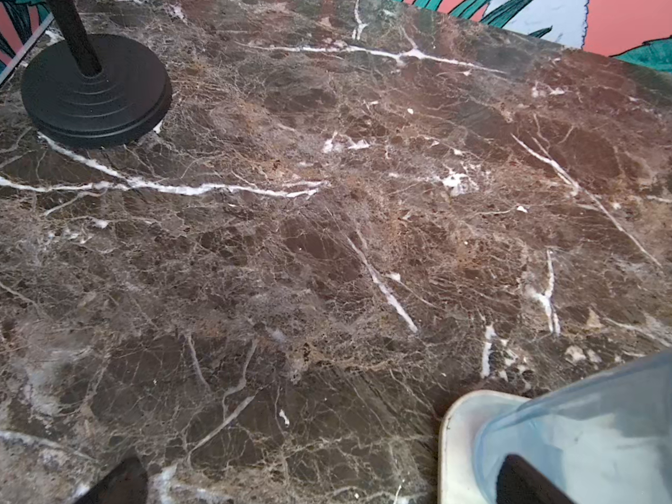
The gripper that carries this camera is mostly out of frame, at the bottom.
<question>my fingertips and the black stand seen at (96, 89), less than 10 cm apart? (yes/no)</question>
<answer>No.</answer>
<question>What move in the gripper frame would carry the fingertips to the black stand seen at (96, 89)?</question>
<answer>17.5 cm to the left / 7.9 cm up / 26.1 cm forward.</answer>
